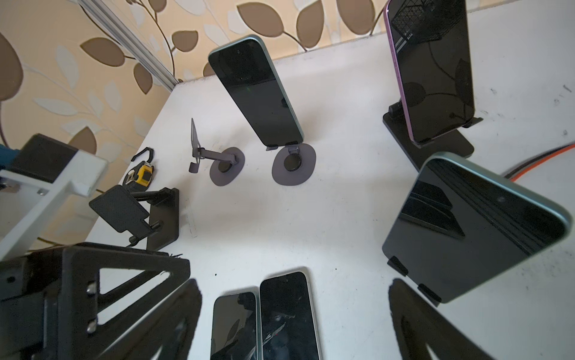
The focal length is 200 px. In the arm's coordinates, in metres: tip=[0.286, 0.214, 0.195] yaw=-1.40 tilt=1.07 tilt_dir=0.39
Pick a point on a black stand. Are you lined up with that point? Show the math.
Black stand: pixel (452, 143)
Where the gripper would land if lowered straight down: (347, 301)
Error right in the picture ≈ 0.165 m
Error up in the picture ≈ 0.168 m
Picture right, in the arm's axes = (cos(yaw), sin(yaw)) = (cos(-1.40), sin(-1.40)) = (0.170, -0.985)
Picture up, in the arm's axes = (-sin(yaw), cos(yaw)) = (0.985, 0.170)
Move = error right · picture right + error up · picture up = 0.165 · (0.170, -0.985) + 0.168 · (0.985, 0.170) = (0.194, -0.134) m
Goal = tip + move = (0.286, 0.214) + (0.194, -0.134) = (0.480, 0.080) m
Distance to move = √(0.194² + (-0.134)²) = 0.236 m
Lined up (within 0.02 m)? 0.236 ≥ 0.02, so no
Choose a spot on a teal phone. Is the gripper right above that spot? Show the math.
Teal phone: pixel (240, 61)
Where the gripper would land if lowered straight down: (347, 301)
Error right in the picture ≈ -0.061 m
Error up in the picture ≈ 0.207 m
Picture right, in the arm's axes = (cos(yaw), sin(yaw)) = (cos(-1.40), sin(-1.40)) = (0.170, -0.985)
Picture up, in the arm's axes = (-sin(yaw), cos(yaw)) = (0.985, 0.170)
Move = error right · picture right + error up · picture up = -0.061 · (0.170, -0.985) + 0.207 · (0.985, 0.170) = (0.194, 0.095) m
Goal = tip + move = (0.286, 0.214) + (0.194, 0.095) = (0.480, 0.309) m
Distance to move = √(0.194² + 0.095²) = 0.216 m
Lined up (within 0.02 m)? 0.216 ≥ 0.02, so no
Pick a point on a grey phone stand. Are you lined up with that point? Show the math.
Grey phone stand: pixel (228, 163)
Where the gripper would land if lowered straight down: (347, 301)
Error right in the picture ≈ -0.207 m
Error up in the picture ≈ 0.231 m
Picture right, in the arm's axes = (cos(yaw), sin(yaw)) = (cos(-1.40), sin(-1.40)) = (0.170, -0.985)
Picture up, in the arm's axes = (-sin(yaw), cos(yaw)) = (0.985, 0.170)
Move = error right · picture right + error up · picture up = -0.207 · (0.170, -0.985) + 0.231 · (0.985, 0.170) = (0.192, 0.243) m
Goal = tip + move = (0.286, 0.214) + (0.192, 0.243) = (0.478, 0.457) m
Distance to move = √(0.192² + 0.243²) = 0.310 m
Lined up (within 0.02 m)? 0.310 ≥ 0.02, so no
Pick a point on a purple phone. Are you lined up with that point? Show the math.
Purple phone: pixel (426, 25)
Where the gripper would land if lowered straight down: (347, 301)
Error right in the picture ≈ 0.126 m
Error up in the picture ≈ 0.211 m
Picture right, in the arm's axes = (cos(yaw), sin(yaw)) = (cos(-1.40), sin(-1.40)) = (0.170, -0.985)
Picture up, in the arm's axes = (-sin(yaw), cos(yaw)) = (0.985, 0.170)
Move = error right · picture right + error up · picture up = 0.126 · (0.170, -0.985) + 0.211 · (0.985, 0.170) = (0.229, -0.088) m
Goal = tip + move = (0.286, 0.214) + (0.229, -0.088) = (0.515, 0.126) m
Distance to move = √(0.229² + (-0.088)²) = 0.245 m
Lined up (within 0.02 m)? 0.245 ≥ 0.02, so no
